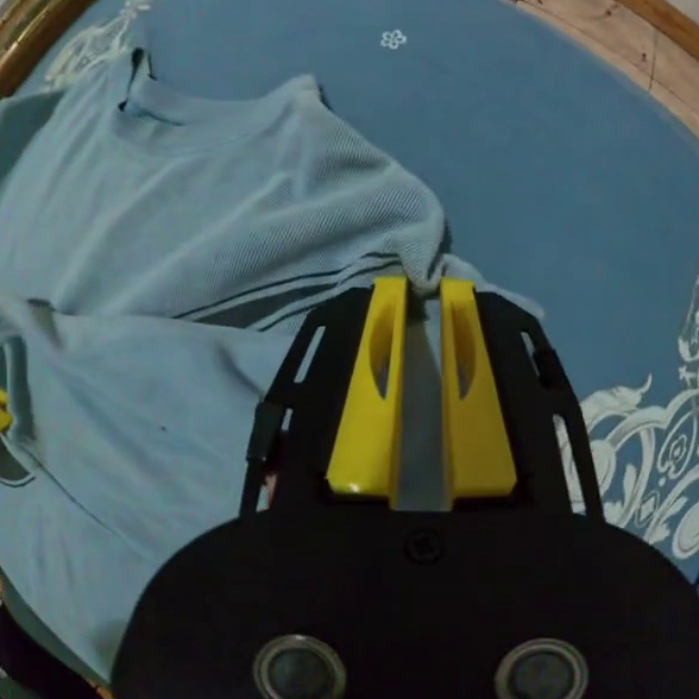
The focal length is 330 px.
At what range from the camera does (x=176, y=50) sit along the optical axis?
202mm

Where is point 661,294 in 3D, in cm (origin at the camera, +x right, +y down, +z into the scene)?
(21.0, -2.9, 15.8)

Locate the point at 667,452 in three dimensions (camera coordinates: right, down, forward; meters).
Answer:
(0.216, 0.086, 0.161)

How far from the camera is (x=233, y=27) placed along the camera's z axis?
0.194 m

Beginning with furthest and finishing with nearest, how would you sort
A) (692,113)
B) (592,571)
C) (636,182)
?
(692,113) > (636,182) > (592,571)

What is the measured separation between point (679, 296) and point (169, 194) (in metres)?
0.361

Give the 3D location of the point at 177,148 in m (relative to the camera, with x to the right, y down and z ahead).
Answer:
(-0.128, -0.132, 0.194)

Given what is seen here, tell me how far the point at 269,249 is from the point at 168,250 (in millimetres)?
72

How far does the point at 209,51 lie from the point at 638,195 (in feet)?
1.184

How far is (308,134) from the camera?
16.7cm

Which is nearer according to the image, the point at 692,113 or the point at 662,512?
the point at 662,512

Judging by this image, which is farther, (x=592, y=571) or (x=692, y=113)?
(x=692, y=113)

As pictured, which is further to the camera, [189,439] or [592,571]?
[189,439]

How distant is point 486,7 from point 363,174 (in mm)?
207

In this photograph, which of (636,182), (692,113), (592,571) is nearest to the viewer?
(592,571)

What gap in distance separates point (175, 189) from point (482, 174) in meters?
0.199

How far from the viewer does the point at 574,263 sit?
0.544ft

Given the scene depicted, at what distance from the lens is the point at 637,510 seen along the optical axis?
0.540 feet

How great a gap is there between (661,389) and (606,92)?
23.7cm

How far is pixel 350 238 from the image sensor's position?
0.173 meters

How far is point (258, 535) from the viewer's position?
5.5cm

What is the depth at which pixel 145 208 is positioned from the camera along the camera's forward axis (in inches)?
7.61

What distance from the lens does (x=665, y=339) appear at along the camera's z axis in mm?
159
